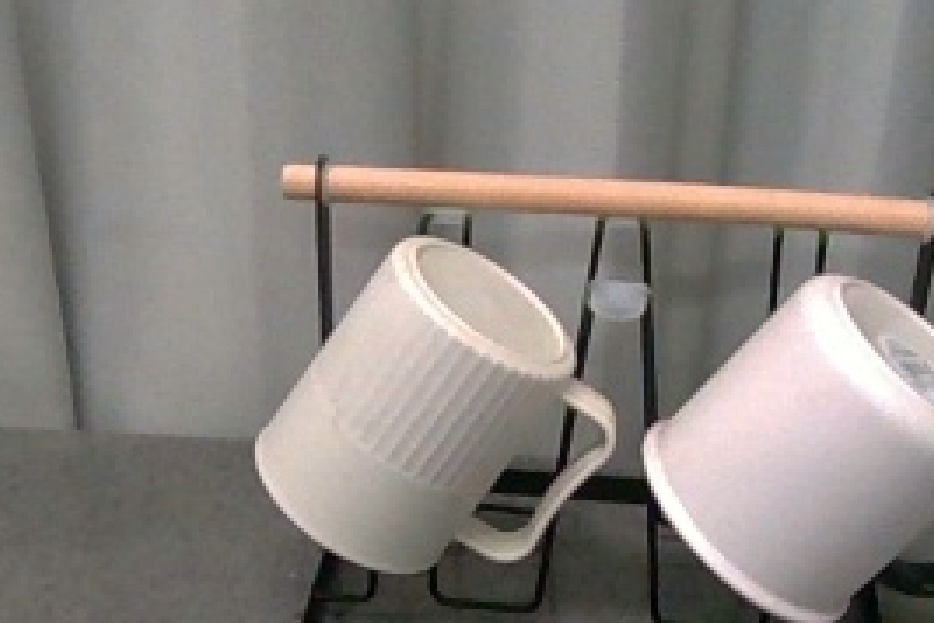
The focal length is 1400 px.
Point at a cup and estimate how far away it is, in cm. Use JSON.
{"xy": [449, 362], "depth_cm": 45.7}
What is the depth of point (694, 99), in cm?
62.3
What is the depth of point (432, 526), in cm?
49.6
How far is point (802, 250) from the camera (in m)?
0.541
